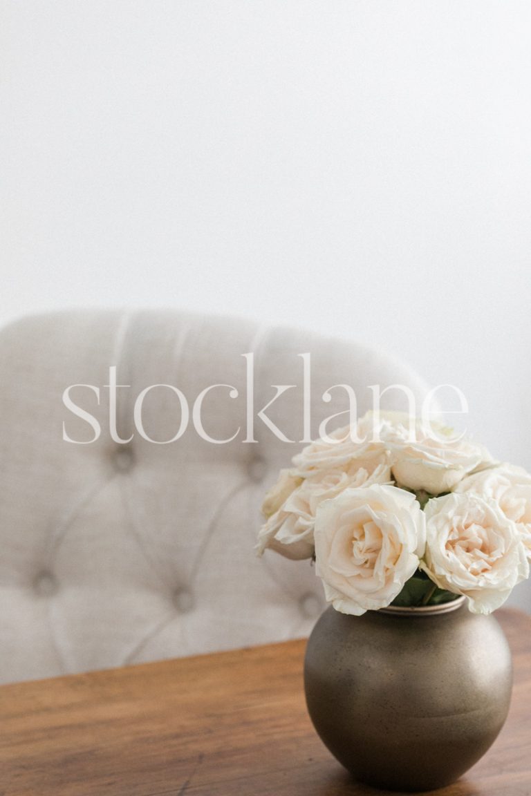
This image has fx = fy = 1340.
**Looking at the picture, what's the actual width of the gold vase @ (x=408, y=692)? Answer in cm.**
14.9 cm

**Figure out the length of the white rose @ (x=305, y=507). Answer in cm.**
11.3 cm

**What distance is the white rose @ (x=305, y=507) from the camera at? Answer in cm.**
98.9 cm

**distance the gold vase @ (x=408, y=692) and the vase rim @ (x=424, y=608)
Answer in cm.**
6.1 cm

